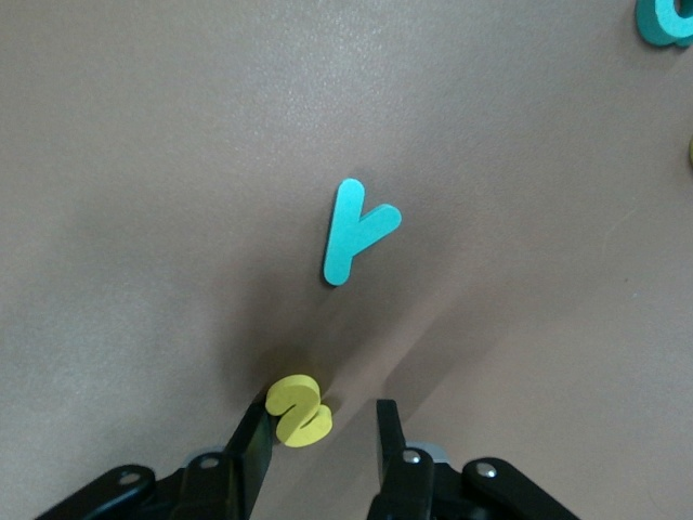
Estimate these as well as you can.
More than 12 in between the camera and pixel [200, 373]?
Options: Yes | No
No
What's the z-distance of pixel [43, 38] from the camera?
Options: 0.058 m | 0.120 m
0.120 m
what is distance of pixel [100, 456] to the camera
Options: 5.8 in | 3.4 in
5.8 in
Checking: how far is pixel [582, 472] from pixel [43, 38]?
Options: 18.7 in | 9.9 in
9.9 in
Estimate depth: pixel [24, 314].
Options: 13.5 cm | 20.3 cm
13.5 cm
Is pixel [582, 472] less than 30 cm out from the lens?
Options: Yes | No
Yes
